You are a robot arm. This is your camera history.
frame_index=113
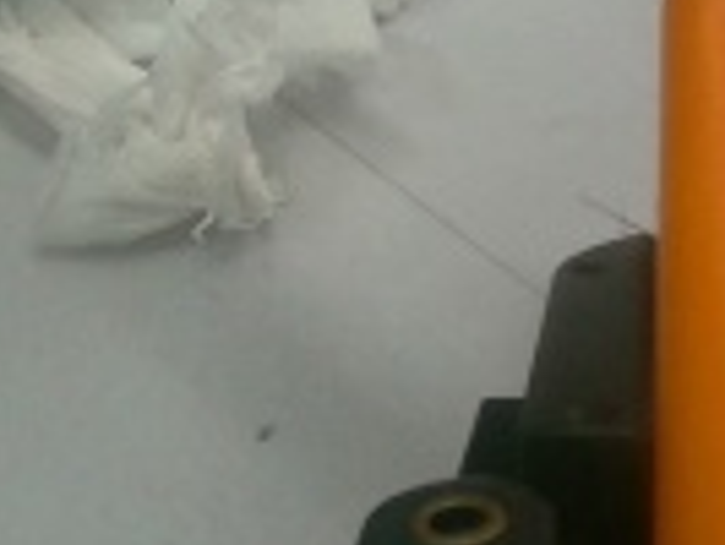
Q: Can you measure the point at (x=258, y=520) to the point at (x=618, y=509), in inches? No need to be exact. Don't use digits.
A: four inches
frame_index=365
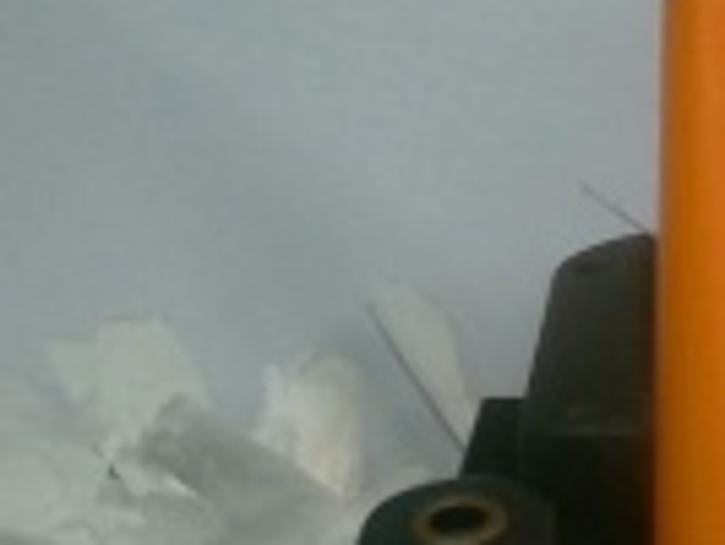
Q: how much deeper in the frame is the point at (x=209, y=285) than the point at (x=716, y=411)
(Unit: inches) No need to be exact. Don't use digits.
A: six inches
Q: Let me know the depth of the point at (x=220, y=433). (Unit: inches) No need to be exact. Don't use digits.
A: five inches
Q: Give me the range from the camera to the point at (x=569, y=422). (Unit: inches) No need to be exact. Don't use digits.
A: three inches
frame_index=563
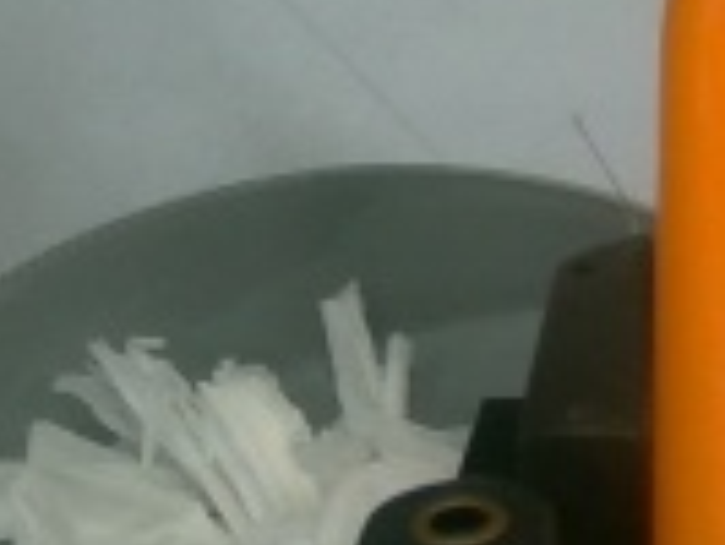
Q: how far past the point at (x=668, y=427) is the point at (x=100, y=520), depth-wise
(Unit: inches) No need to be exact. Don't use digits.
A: five inches
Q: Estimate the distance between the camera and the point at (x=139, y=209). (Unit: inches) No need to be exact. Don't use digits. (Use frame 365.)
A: nine inches
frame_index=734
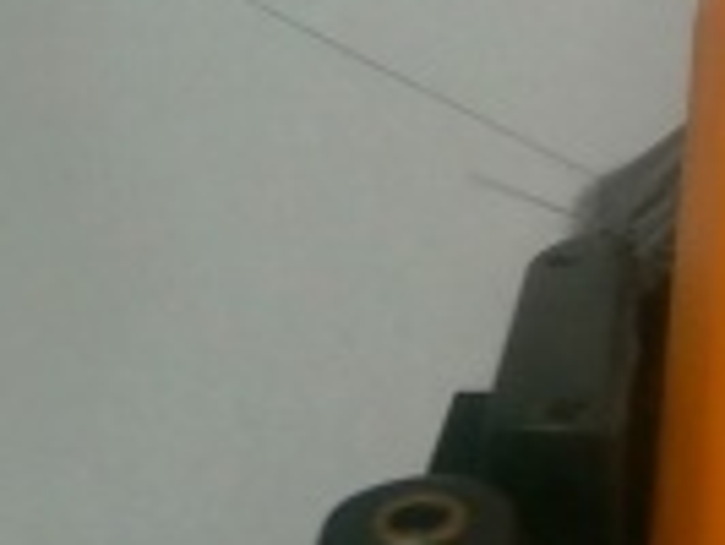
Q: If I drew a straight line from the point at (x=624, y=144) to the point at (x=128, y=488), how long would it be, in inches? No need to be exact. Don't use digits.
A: three inches
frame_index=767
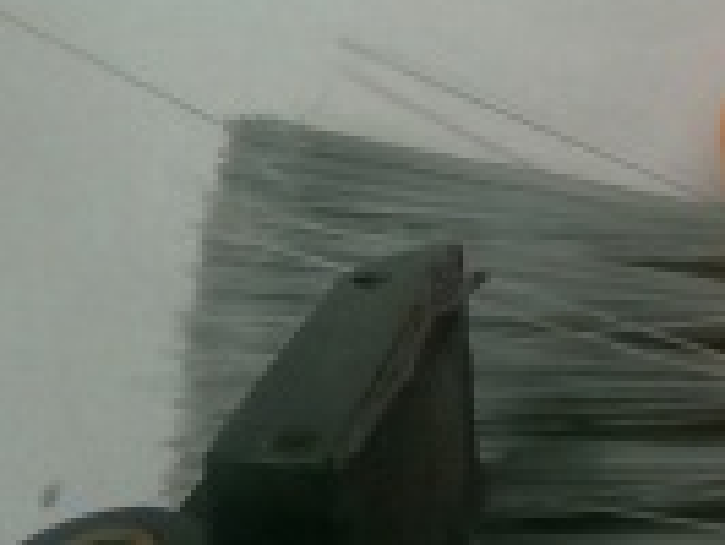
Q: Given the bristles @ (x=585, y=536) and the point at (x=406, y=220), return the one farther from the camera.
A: the point at (x=406, y=220)
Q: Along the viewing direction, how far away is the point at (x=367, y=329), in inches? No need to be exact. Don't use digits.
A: three inches
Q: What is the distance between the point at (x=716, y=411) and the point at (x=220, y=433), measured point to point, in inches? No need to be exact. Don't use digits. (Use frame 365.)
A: three inches
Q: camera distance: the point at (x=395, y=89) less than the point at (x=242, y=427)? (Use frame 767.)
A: no
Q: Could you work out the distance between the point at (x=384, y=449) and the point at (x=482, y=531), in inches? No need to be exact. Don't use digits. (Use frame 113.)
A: five inches
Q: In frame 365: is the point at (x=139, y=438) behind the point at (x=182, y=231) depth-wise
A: no
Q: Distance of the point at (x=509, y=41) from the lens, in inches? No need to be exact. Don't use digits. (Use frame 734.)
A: seven inches
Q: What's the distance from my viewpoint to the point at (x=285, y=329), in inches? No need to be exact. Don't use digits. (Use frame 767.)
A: six inches
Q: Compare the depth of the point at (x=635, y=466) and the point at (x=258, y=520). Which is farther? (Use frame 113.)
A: the point at (x=258, y=520)
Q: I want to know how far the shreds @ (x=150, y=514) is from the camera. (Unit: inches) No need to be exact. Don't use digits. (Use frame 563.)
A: eight inches
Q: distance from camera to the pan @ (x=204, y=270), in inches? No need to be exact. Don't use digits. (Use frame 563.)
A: nine inches
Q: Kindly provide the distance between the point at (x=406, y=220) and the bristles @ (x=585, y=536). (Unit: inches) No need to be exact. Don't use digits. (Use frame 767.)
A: two inches
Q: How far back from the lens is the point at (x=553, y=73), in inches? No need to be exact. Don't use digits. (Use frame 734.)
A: seven inches
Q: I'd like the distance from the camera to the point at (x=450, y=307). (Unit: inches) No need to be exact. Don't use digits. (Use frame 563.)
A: nine inches
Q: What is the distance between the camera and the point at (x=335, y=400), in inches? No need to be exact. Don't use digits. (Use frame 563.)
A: nine inches
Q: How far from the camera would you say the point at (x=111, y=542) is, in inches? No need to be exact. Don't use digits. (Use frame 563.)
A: eight inches
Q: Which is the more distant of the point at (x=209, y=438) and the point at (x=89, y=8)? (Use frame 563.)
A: the point at (x=89, y=8)
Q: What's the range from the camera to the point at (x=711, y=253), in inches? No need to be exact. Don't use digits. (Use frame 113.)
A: three inches
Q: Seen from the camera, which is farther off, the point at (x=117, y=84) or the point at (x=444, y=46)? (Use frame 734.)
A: the point at (x=117, y=84)
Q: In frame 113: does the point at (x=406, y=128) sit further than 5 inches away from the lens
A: yes
